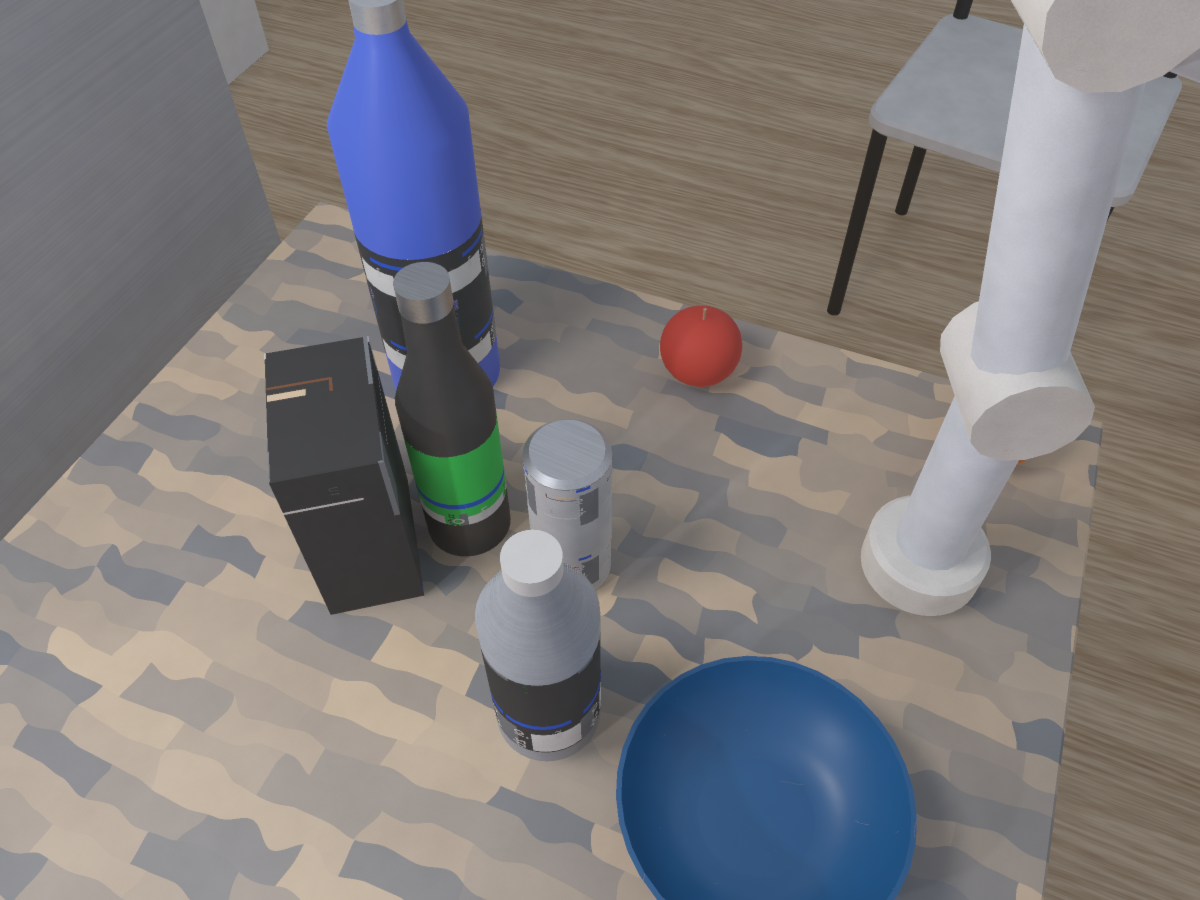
> Depth check: is the point at <941, 303> in front of the can at <572, 492> from the camera's point of view?
no
> the point at <704, 247> vs the bowl at <764, 788>, which is further away
the point at <704, 247>
> How far from the camera would you say the bottle at <410, 178> is?
58.7 centimetres
> Which is closer to the camera if you compare the point at <900, 245> and the point at <609, 607>?
the point at <609, 607>
